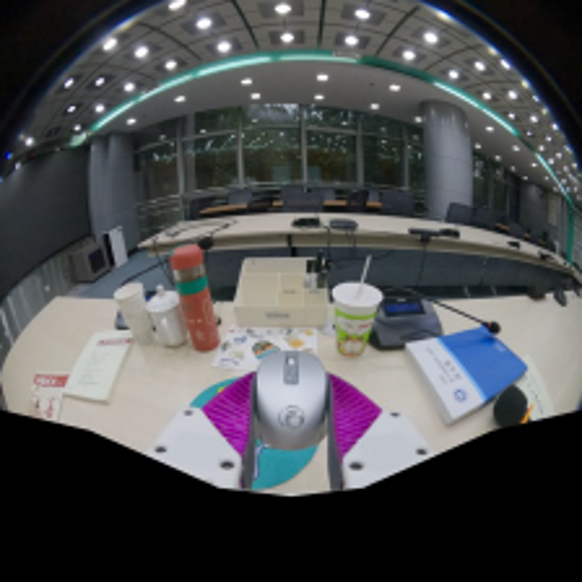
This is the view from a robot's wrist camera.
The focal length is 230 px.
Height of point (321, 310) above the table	4.6 centimetres
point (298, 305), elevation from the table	5.3 centimetres
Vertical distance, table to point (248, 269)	10.2 centimetres
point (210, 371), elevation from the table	0.0 centimetres
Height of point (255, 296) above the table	6.3 centimetres
